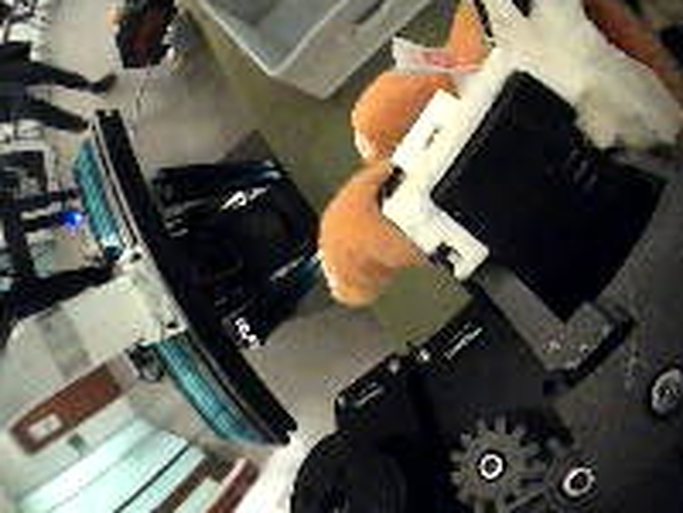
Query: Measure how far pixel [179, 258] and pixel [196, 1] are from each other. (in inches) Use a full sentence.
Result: From pixel [179, 258] to pixel [196, 1] it is 27.8 inches.
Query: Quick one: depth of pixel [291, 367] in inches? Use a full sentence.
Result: Pixel [291, 367] is at a depth of 52.8 inches.
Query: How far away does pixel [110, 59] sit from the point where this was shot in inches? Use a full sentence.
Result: In camera coordinates, pixel [110, 59] has a depth of 43.8 inches.
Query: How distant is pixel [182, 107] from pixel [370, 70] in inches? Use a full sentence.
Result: Between pixel [370, 70] and pixel [182, 107], the distance is 48.0 inches.
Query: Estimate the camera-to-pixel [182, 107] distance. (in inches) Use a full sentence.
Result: The distance between the lens and pixel [182, 107] is 41.4 inches.
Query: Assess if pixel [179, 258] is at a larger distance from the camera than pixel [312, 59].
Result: Yep
